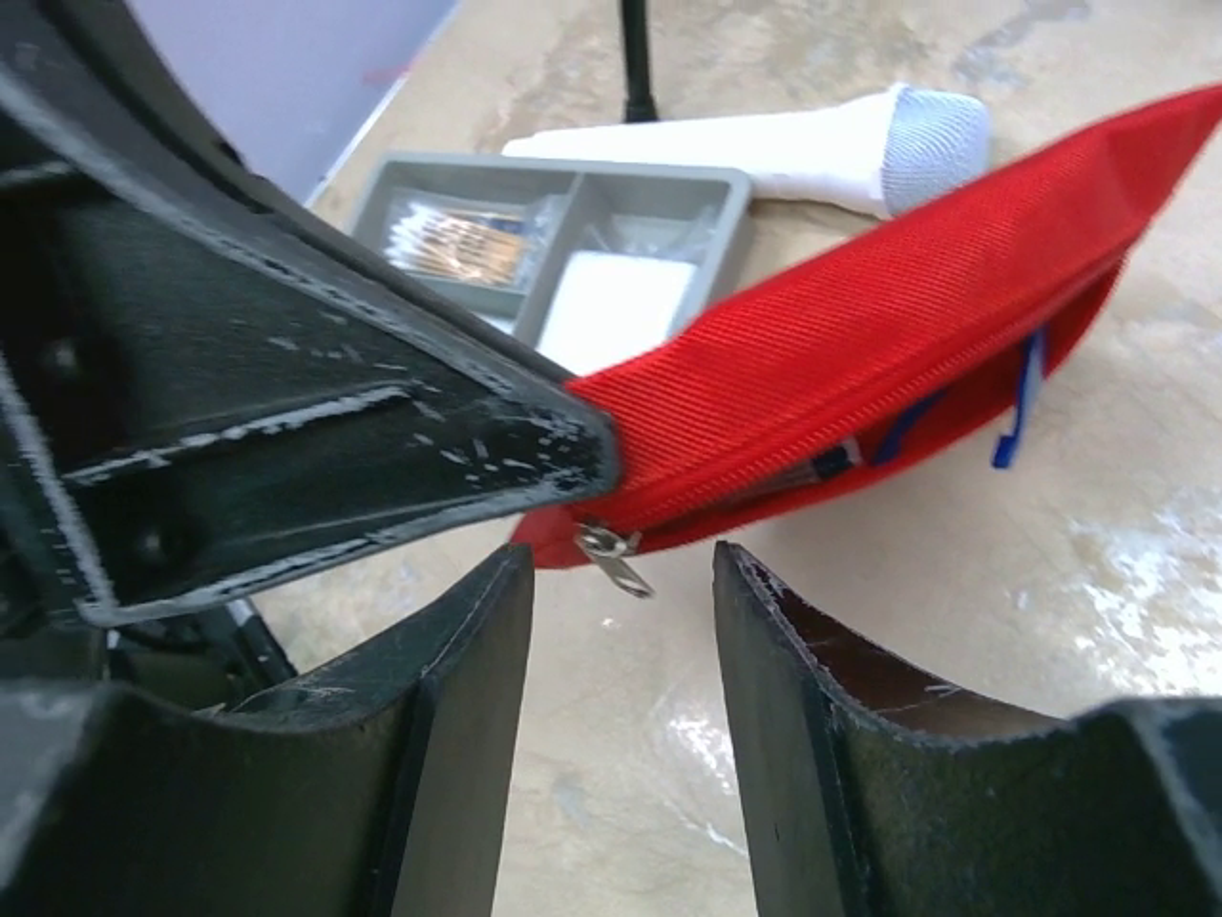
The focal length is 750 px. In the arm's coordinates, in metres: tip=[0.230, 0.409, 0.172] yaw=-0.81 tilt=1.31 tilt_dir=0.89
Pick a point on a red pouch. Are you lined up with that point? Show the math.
Red pouch: at (829, 377)
Spot straight below the gripper: (619, 560)
Gap right in the picture ≈ 0.049 m
Gap up in the picture ≈ 0.017 m
Picture right, in the arm's axes = (cos(yaw), sin(yaw)) = (cos(-0.81), sin(-0.81)) = (0.689, -0.724)
Picture up, in the arm's axes = (-sin(yaw), cos(yaw)) = (0.724, 0.689)
Move = gap right × picture right + gap up × picture up = 0.049 × (0.689, -0.724) + 0.017 × (0.724, 0.689) = (0.046, -0.024) m
Target = tip + move = (0.230, 0.409) + (0.046, -0.024) = (0.276, 0.385) m
Distance to move = √(0.046² + (-0.024)²) = 0.052 m
Lined up (within 0.02 m)? 0.052 ≥ 0.02, so no
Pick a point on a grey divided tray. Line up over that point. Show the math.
Grey divided tray: at (642, 205)
Spot straight below the gripper: (619, 560)
Gap right in the picture ≈ -0.050 m, after correcting for the viewing angle (in raw pixels, the point is right of the landing spot)
Gap up in the picture ≈ 0.210 m
Picture right, in the arm's axes = (cos(yaw), sin(yaw)) = (cos(-0.81), sin(-0.81)) = (0.689, -0.724)
Picture up, in the arm's axes = (-sin(yaw), cos(yaw)) = (0.724, 0.689)
Move = gap right × picture right + gap up × picture up = -0.050 × (0.689, -0.724) + 0.210 × (0.724, 0.689) = (0.118, 0.181) m
Target = tip + move = (0.230, 0.409) + (0.118, 0.181) = (0.348, 0.590) m
Distance to move = √(0.118² + 0.181²) = 0.216 m
Lined up before moving (within 0.02 m)? 0.216 ≥ 0.02, so no
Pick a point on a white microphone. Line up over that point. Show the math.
White microphone: at (881, 153)
Spot straight below the gripper: (619, 560)
Gap right in the picture ≈ 0.057 m
Gap up in the picture ≈ 0.173 m
Picture right, in the arm's axes = (cos(yaw), sin(yaw)) = (cos(-0.81), sin(-0.81)) = (0.689, -0.724)
Picture up, in the arm's axes = (-sin(yaw), cos(yaw)) = (0.724, 0.689)
Move = gap right × picture right + gap up × picture up = 0.057 × (0.689, -0.724) + 0.173 × (0.724, 0.689) = (0.165, 0.078) m
Target = tip + move = (0.230, 0.409) + (0.165, 0.078) = (0.395, 0.487) m
Distance to move = √(0.165² + 0.078²) = 0.183 m
Lined up before moving (within 0.02 m)? 0.183 ≥ 0.02, so no
